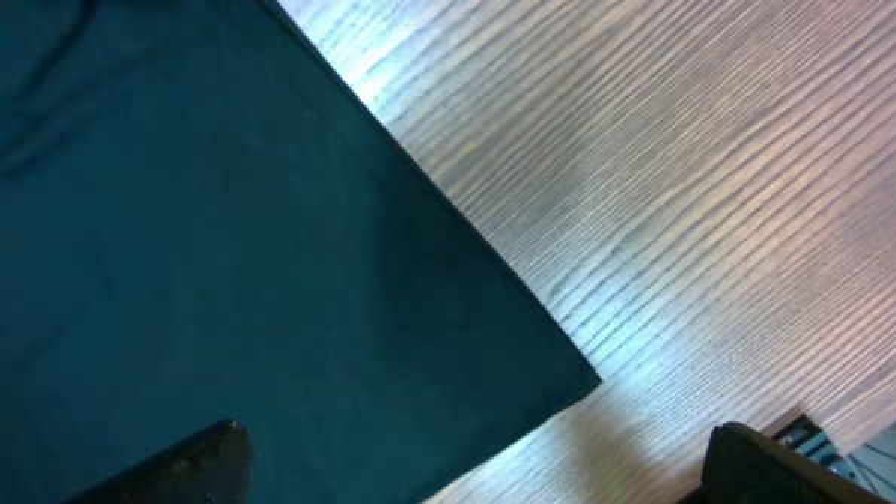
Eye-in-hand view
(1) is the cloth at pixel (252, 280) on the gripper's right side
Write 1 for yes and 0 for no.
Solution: 0
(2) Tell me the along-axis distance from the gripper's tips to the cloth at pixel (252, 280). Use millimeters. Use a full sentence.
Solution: Depth-wise, along the approach, the cloth at pixel (252, 280) lies in front of the fingers by 182mm.
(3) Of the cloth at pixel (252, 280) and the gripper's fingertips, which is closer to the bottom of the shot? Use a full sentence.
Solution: The gripper's fingertips are closer to the bottom edge than the cloth at pixel (252, 280).
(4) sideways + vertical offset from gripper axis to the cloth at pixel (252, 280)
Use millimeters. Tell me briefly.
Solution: The gripper should go 132mm left and 53mm down.
